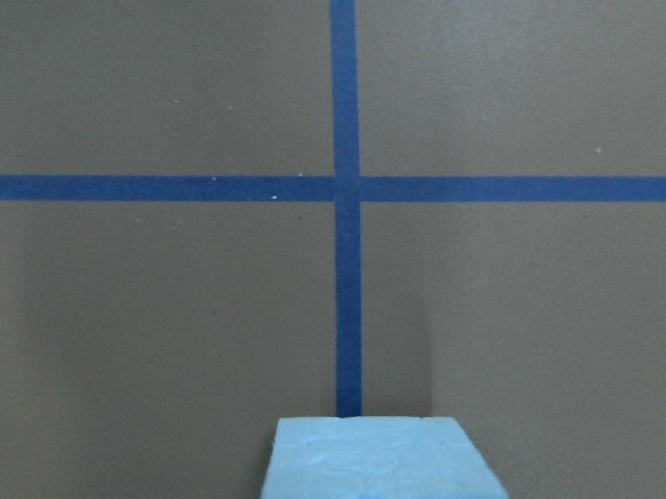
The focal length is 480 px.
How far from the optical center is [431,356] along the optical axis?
7.36 inches

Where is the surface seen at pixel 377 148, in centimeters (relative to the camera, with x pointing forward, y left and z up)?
(18.9, -1.7, 3.9)

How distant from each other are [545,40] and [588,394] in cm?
14.1

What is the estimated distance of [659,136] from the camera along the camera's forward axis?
19.0cm

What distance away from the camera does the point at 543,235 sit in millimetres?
189

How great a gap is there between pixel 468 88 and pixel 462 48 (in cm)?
1.7

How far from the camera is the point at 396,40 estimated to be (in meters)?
0.191

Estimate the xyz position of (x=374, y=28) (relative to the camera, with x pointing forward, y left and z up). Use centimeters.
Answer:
(19.1, -1.6, 8.7)

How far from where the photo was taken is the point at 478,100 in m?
0.190

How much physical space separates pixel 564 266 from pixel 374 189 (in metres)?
0.081

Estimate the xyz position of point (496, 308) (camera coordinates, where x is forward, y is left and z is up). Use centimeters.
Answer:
(18.8, -6.4, -2.4)

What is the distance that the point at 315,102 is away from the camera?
0.622 feet

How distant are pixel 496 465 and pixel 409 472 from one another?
0.221 feet

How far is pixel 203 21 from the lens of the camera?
19.0 centimetres

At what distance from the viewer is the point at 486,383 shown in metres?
0.187

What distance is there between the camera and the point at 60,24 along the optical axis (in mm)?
190

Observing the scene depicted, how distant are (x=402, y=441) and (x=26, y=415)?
14.4cm

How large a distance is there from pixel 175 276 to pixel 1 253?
6.9 cm
